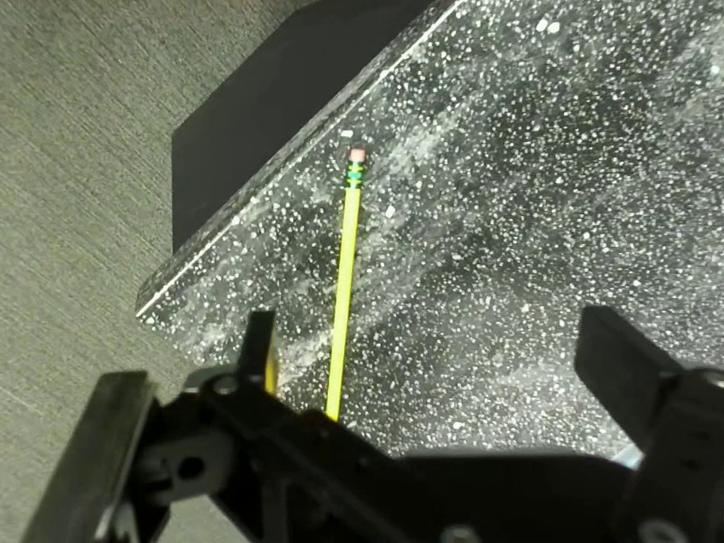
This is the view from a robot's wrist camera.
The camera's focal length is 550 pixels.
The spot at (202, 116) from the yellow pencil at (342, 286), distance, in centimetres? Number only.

59.0

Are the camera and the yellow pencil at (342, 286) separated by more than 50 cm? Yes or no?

no

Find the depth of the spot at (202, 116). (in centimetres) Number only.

78.5

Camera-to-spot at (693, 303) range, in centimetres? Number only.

37.8

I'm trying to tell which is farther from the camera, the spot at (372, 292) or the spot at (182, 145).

spot at (182, 145)

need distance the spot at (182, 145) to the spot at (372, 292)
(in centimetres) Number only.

53.3

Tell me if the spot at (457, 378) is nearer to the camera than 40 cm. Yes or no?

yes

